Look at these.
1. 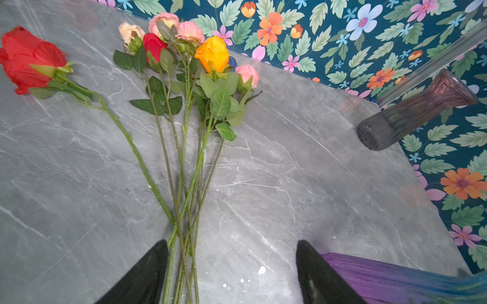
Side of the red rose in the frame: left.
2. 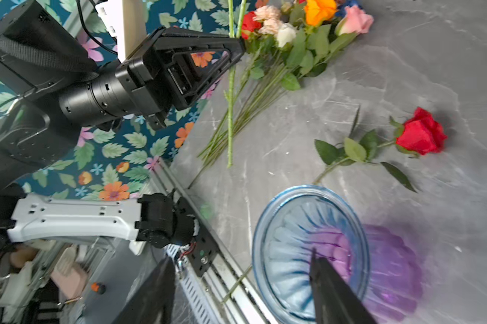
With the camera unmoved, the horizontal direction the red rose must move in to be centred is left.
